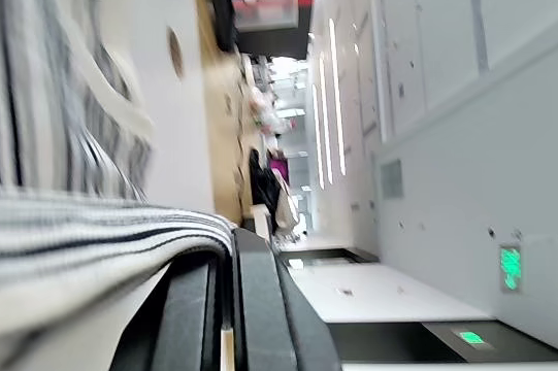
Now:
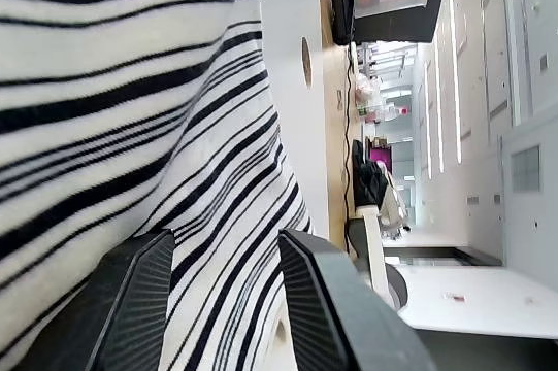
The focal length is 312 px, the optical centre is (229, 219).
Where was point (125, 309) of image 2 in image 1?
on the gripper
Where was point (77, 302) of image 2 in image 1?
on the gripper
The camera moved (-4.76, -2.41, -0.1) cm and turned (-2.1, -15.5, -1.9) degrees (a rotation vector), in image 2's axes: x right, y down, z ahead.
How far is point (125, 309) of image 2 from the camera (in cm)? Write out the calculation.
In image 1: it moves with the camera, so can't triangulate
Estimated depth ≈ 6.6 cm
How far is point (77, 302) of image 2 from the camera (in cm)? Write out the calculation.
In image 1: it moves with the camera, so can't triangulate
Estimated depth ≈ 6.8 cm
